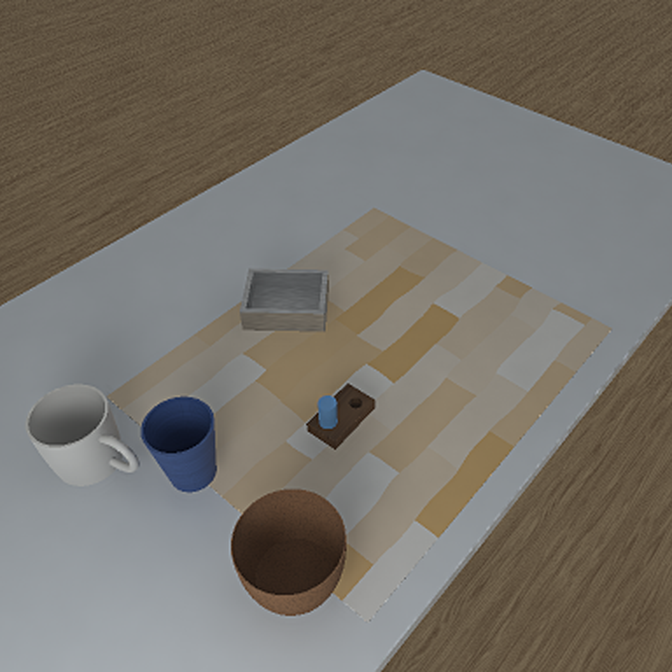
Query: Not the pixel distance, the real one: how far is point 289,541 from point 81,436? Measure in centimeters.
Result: 29.4 centimetres.
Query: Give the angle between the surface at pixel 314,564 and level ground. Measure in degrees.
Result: 0°.
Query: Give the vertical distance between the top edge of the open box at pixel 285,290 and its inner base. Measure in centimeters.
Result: 2.7 centimetres.
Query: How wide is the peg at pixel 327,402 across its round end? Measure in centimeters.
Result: 2.2 centimetres.
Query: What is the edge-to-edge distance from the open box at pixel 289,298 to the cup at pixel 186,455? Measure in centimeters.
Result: 19.7 centimetres.
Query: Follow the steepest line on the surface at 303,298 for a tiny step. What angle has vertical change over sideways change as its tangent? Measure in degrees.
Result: 0°.
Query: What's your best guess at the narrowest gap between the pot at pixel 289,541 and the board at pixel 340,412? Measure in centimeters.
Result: 10.9 centimetres.
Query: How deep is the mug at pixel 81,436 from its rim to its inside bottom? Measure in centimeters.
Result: 8.1 centimetres.
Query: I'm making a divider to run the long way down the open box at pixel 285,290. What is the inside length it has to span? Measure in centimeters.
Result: 10.0 centimetres.
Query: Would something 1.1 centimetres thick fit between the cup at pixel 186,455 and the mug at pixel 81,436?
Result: Yep.
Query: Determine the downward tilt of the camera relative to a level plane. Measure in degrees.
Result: 47°.
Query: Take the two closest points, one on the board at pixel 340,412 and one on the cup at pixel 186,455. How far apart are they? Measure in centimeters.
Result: 11.1 centimetres.
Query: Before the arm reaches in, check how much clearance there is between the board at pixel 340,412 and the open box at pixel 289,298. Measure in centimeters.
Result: 11.0 centimetres.
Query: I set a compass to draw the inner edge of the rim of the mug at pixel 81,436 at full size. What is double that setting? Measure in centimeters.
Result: 8.0 centimetres.
